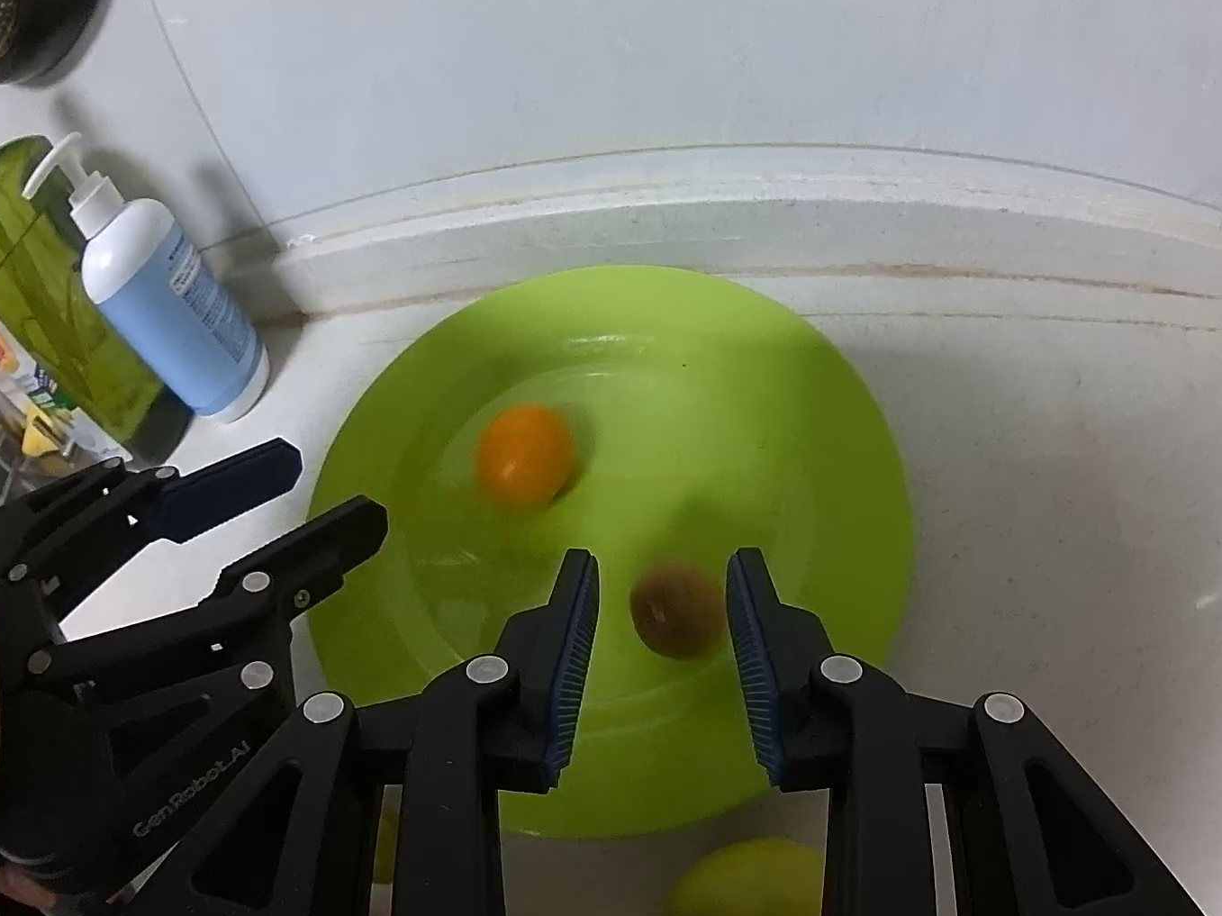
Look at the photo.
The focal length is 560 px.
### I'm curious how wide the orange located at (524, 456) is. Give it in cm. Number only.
3.5

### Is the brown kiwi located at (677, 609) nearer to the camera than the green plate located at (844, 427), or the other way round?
brown kiwi

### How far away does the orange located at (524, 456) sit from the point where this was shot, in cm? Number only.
17.9

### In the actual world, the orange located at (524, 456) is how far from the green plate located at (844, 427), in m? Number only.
0.109

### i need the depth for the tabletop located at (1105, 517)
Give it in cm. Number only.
16.9

